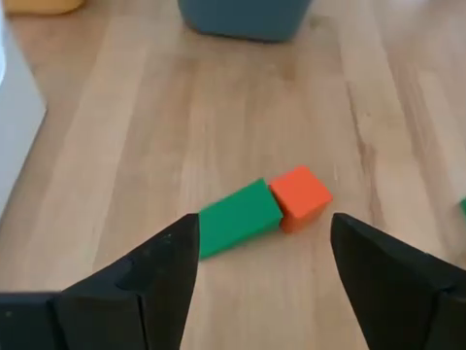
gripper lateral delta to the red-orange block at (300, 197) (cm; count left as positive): -3
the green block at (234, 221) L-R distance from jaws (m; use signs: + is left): 0.01
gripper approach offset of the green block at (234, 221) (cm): 8
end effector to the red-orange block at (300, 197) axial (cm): 9
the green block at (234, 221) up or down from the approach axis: down
